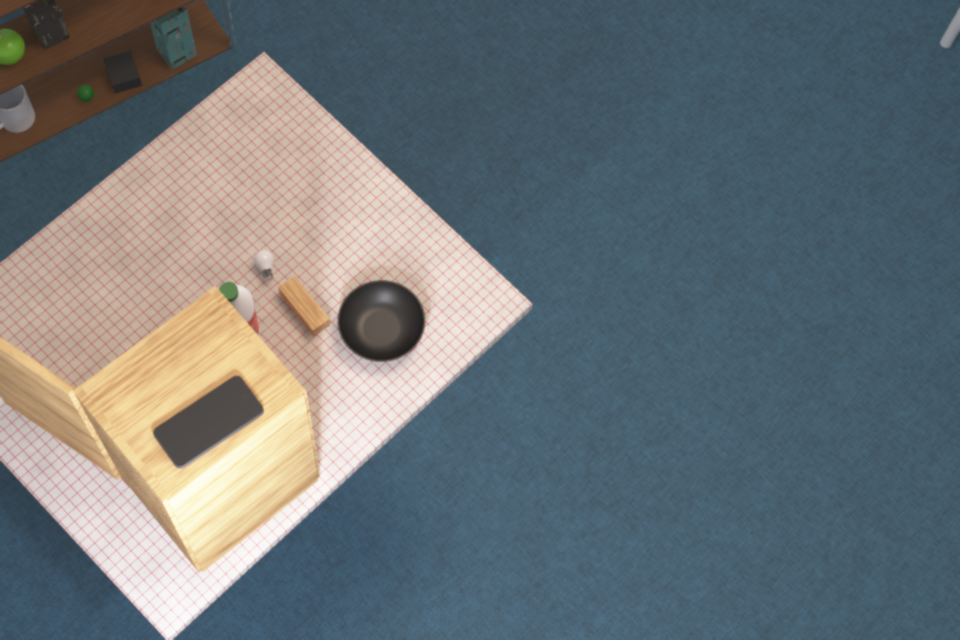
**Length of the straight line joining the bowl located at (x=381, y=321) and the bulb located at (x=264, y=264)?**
22 cm

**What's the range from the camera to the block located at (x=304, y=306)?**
277 cm

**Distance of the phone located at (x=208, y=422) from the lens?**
227 cm

